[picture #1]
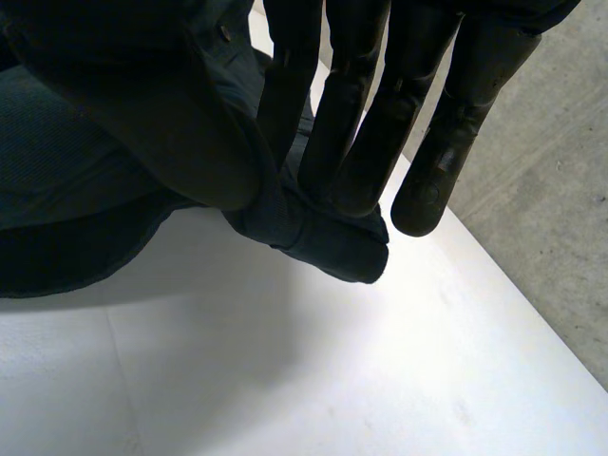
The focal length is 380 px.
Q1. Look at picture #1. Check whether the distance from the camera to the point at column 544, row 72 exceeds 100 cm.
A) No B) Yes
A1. A)

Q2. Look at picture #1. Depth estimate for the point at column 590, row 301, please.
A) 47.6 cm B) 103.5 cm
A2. A)

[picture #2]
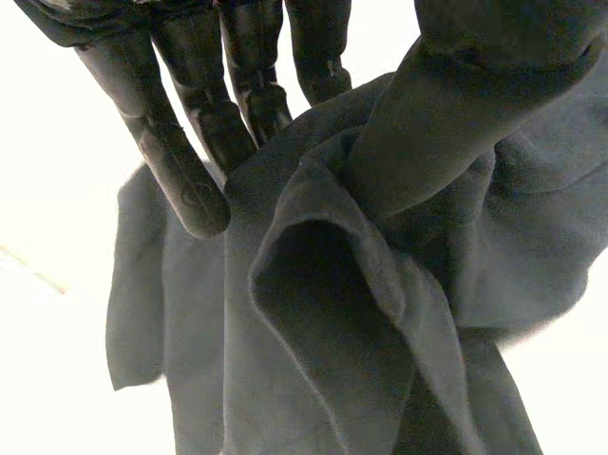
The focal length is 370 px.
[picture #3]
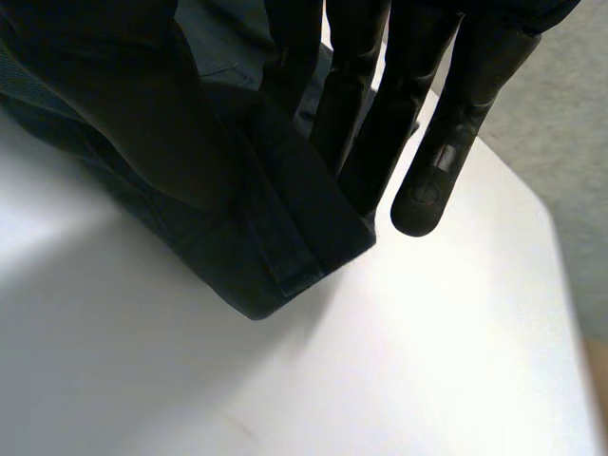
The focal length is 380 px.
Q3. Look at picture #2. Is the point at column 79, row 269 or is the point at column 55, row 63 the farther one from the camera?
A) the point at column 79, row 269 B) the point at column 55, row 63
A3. A)

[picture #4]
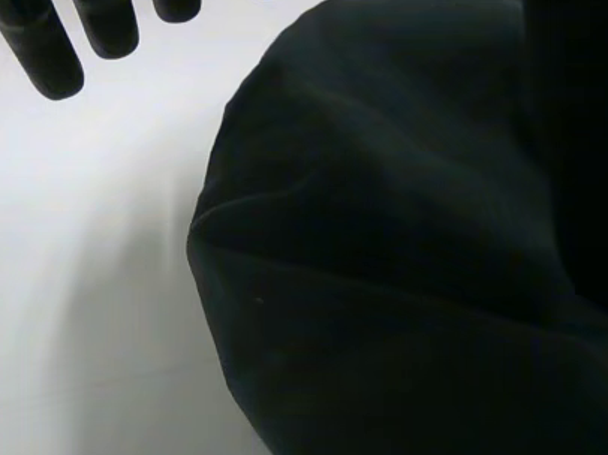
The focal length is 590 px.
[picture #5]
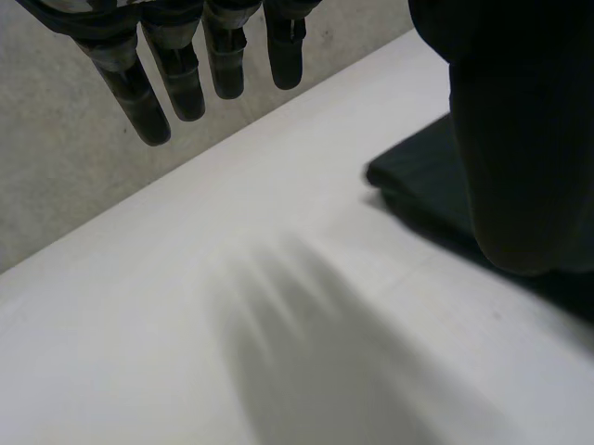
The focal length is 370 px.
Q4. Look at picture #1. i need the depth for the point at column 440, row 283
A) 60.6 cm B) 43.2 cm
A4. B)

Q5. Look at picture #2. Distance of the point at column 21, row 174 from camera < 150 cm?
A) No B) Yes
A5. B)

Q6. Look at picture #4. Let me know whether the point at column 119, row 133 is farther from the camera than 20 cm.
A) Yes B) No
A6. A)

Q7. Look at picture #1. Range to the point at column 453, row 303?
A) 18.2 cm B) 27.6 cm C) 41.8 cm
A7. C)

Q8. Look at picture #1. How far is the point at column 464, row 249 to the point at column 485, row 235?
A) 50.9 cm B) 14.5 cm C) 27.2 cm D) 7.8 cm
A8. D)

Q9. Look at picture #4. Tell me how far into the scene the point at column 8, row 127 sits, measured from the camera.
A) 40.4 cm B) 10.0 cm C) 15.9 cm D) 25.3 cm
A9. A)

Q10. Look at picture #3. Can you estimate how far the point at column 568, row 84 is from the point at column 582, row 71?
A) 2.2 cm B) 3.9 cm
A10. A)

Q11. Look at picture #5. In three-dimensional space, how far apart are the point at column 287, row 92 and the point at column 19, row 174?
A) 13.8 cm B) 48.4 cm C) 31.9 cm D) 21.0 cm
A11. B)

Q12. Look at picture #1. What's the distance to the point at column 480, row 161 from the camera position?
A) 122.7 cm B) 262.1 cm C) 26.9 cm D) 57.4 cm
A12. D)

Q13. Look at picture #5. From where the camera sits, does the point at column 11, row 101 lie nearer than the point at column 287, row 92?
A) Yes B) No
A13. A)

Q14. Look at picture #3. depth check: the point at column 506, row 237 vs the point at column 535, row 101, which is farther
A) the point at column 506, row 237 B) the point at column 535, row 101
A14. B)

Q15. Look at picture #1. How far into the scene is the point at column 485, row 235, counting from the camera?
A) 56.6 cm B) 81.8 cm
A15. A)

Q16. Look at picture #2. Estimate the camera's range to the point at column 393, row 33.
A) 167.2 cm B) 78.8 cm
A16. B)

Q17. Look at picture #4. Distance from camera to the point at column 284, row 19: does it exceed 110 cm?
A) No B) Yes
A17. A)

